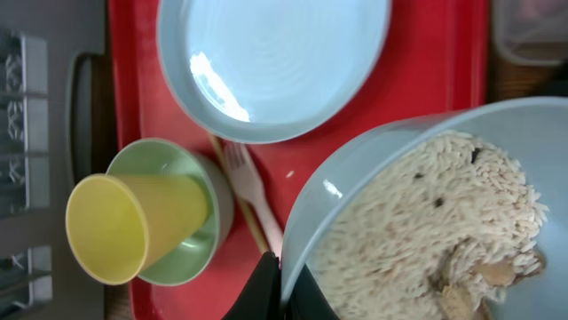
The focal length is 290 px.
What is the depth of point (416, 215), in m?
0.122
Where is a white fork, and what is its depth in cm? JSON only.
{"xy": [247, 185], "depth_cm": 24.2}
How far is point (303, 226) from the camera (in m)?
0.082
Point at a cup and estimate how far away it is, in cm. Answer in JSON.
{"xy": [107, 223], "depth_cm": 21.7}
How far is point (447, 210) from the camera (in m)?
0.121
